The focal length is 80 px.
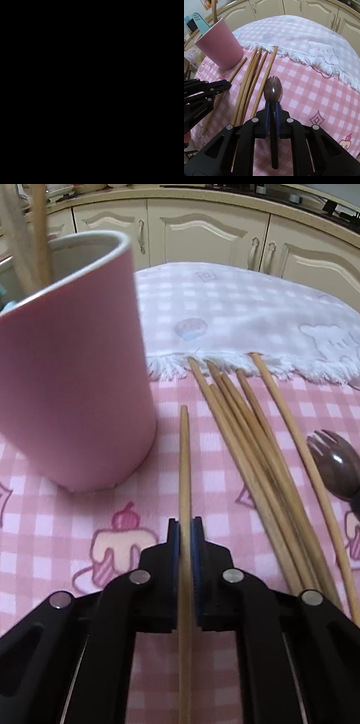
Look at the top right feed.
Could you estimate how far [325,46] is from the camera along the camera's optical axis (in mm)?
148

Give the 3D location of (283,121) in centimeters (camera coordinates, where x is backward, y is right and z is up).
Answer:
(-8.3, 1.2, -3.5)

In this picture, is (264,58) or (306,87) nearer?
(306,87)

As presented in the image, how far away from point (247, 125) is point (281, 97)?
78 millimetres

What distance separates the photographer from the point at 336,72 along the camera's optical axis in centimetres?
12.2

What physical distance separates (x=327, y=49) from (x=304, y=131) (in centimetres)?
17.7

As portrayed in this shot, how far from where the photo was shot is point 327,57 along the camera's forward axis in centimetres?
13.9

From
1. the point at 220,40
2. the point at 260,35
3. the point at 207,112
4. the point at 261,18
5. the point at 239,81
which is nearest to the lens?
the point at 207,112

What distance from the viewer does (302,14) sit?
0.583m

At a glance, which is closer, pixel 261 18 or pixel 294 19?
pixel 294 19

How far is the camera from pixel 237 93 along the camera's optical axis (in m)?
0.156

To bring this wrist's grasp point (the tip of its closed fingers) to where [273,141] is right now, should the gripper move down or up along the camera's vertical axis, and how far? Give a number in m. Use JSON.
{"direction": "down", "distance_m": 0.042}

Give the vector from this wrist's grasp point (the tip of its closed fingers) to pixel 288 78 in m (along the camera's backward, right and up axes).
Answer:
(-0.014, 0.026, 0.046)

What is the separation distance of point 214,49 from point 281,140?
201mm

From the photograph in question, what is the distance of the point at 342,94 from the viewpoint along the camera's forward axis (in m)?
0.112

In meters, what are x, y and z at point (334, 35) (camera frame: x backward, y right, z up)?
(-0.154, 0.179, 0.147)

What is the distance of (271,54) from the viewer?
17.1cm

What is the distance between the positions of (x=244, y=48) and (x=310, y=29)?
0.197m

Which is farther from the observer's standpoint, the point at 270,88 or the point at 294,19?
the point at 294,19

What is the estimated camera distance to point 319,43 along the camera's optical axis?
0.504 feet

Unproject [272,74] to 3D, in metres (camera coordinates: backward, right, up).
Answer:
(-0.154, 0.001, 0.025)

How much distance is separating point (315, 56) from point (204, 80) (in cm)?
30.4

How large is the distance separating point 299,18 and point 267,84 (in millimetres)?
264

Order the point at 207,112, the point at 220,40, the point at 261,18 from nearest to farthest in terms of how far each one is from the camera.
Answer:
the point at 207,112, the point at 220,40, the point at 261,18

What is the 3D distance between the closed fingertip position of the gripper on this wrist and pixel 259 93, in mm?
34

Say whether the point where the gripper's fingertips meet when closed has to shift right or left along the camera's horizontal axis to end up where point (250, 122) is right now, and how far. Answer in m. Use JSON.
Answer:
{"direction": "left", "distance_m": 0.024}

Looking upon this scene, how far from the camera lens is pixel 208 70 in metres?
0.209
